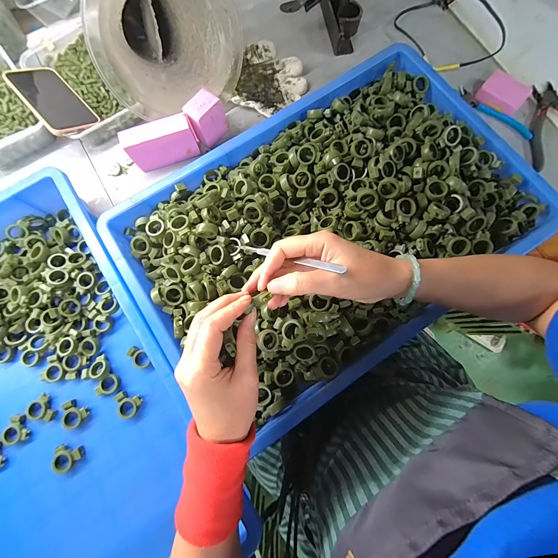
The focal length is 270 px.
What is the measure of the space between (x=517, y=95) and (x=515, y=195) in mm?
248

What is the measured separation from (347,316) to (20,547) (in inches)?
20.99

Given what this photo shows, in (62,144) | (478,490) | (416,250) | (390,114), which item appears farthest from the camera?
(62,144)

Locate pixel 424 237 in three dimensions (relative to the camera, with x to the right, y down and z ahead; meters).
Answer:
(0.193, -0.056, 0.359)

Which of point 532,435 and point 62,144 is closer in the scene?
point 532,435

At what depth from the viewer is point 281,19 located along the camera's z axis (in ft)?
1.80

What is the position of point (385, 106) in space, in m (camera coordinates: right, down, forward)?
(0.161, -0.261, 0.401)

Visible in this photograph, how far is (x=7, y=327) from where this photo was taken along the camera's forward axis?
1.304 feet

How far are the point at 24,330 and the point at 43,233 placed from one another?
15.4 centimetres

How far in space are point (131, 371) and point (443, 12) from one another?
3.013 ft

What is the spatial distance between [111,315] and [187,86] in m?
0.41

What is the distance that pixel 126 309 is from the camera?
0.35 meters

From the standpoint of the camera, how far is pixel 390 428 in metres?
0.34

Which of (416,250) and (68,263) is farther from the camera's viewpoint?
(68,263)

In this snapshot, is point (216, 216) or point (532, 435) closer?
point (532, 435)

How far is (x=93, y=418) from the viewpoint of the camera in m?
0.40

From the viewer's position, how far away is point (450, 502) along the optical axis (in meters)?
0.21

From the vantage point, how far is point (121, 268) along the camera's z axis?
36.5cm

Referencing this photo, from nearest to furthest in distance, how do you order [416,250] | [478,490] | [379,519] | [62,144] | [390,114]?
[478,490] < [379,519] < [416,250] < [390,114] < [62,144]

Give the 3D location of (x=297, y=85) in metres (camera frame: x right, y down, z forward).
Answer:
(0.035, -0.367, 0.500)

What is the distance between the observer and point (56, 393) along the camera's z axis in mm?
402

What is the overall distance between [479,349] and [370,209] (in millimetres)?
1121

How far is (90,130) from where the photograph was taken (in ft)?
1.48
